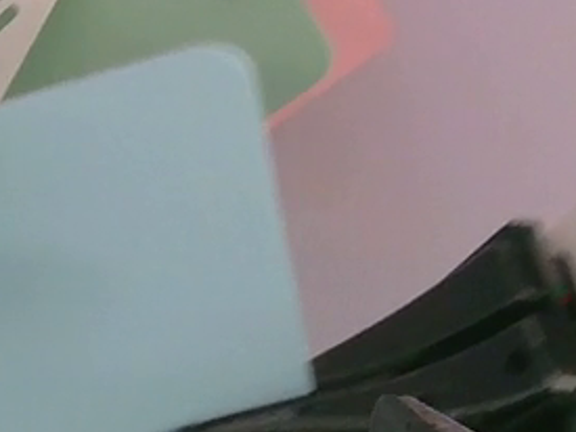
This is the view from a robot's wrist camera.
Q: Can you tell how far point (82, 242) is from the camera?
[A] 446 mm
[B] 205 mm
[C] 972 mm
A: [B] 205 mm
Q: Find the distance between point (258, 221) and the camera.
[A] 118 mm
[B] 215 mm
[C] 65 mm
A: [B] 215 mm
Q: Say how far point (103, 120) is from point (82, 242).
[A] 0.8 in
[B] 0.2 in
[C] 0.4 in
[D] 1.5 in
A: [D] 1.5 in
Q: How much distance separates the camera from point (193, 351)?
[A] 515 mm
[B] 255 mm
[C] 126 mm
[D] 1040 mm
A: [B] 255 mm
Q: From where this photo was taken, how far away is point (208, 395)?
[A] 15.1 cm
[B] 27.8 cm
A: [B] 27.8 cm
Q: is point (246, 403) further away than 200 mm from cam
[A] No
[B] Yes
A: [B] Yes
